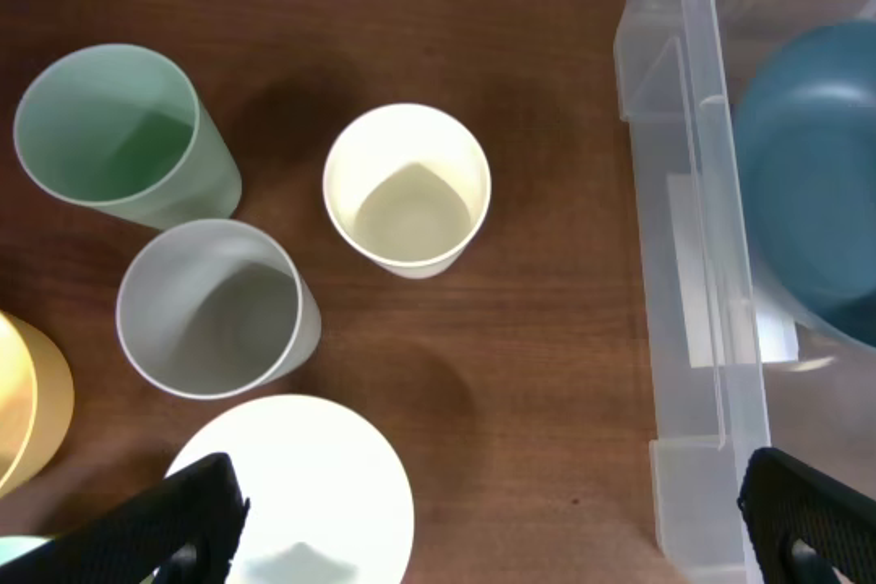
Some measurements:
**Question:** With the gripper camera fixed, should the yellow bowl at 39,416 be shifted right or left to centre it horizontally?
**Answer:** Right.

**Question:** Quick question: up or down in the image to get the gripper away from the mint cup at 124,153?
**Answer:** Down.

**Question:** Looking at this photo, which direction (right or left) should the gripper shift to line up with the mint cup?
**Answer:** Left.

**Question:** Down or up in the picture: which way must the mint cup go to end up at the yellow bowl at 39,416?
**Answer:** Down.

